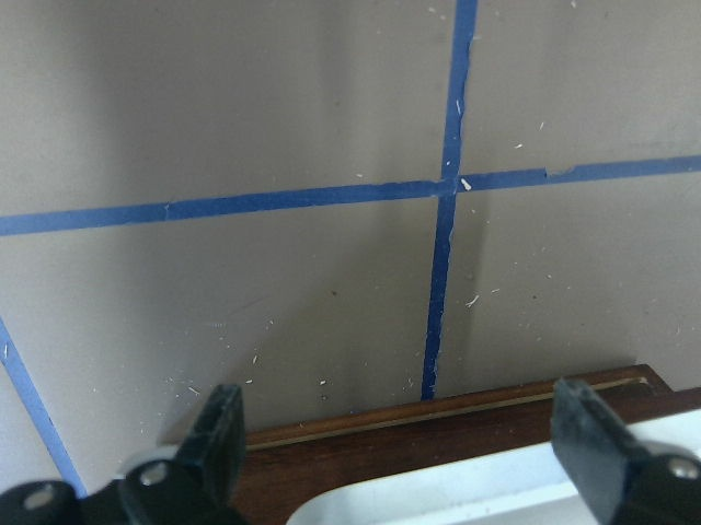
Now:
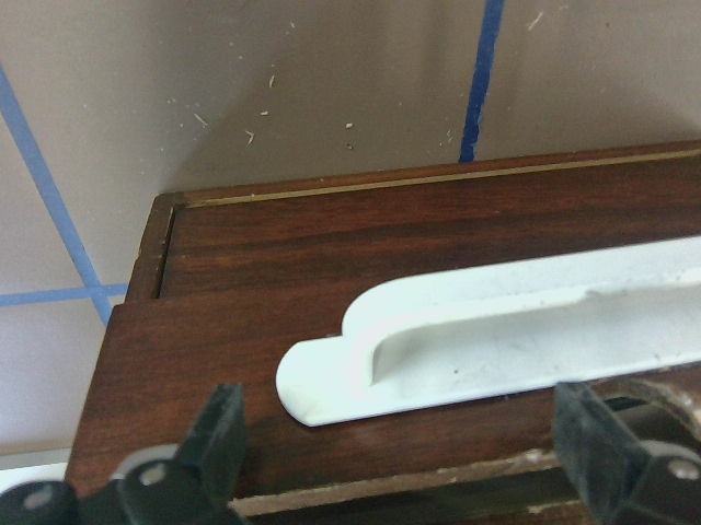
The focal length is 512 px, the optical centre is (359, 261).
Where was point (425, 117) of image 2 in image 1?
[388, 372]
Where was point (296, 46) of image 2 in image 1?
[275, 335]
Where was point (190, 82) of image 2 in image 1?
[185, 366]
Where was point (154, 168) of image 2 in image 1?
[153, 428]
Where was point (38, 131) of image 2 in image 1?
[53, 410]
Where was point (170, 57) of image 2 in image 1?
[169, 351]
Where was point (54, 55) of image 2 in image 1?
[71, 358]
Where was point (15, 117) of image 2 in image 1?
[34, 402]
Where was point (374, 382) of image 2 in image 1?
out of view
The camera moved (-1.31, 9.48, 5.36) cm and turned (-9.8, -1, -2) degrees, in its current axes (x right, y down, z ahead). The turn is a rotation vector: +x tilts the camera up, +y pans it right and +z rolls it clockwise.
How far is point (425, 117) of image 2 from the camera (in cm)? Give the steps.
Match in image 1: (388, 372)
Lens distortion: small
Corrected for the turn = (388, 372) rotated by (9.8, 1, 2) degrees = (394, 284)
Disparity in y = 284 - 117 = 167 px
Pixels from centre = 284 - 261 = 23 px
Depth = (focal length * move down - pixels from centre * move ahead) / disparity = (512 * 9.48 - 23 * 5.36) / 167 = (4853.76 - 123.28) / 167 = 4730.48 / 167 = 28.3 cm
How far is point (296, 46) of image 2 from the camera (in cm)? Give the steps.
Match in image 1: (275, 335)
Lens distortion: small
Corrected for the turn = (275, 335) rotated by (9.8, 1, 2) degrees = (284, 244)
Disparity in y = 244 - 46 = 198 px
Pixels from centre = 244 - 261 = -17 px
Depth = (focal length * move down - pixels from centre * move ahead) / disparity = (512 * 9.48 - (-17) * 5.36) / 198 = (4853.76 - (-91.12)) / 198 = 4944.88 / 198 = 25.0 cm
